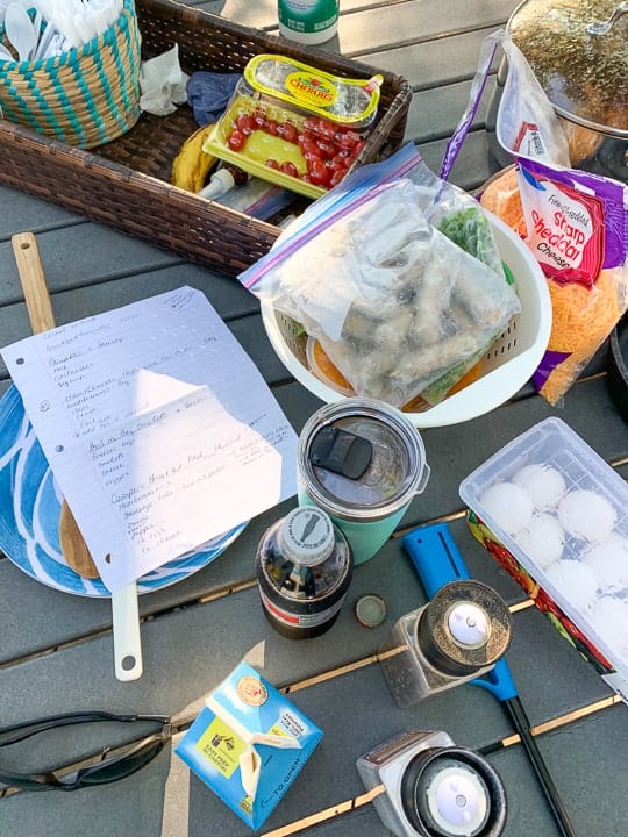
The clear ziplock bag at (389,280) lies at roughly 0.851 meters from the camera.
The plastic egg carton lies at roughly 0.845 meters from the camera.
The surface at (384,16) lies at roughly 1.297 meters from the camera.
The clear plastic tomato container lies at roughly 1.057 meters from the camera.
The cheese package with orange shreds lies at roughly 0.889 meters from the camera.
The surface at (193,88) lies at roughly 1.140 meters from the camera.
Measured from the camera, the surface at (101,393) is 0.953 meters away.
